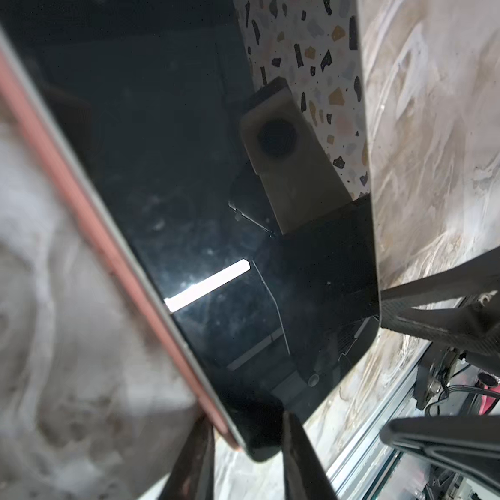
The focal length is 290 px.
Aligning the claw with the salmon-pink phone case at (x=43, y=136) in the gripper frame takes 1 inch left and 3 inches up.
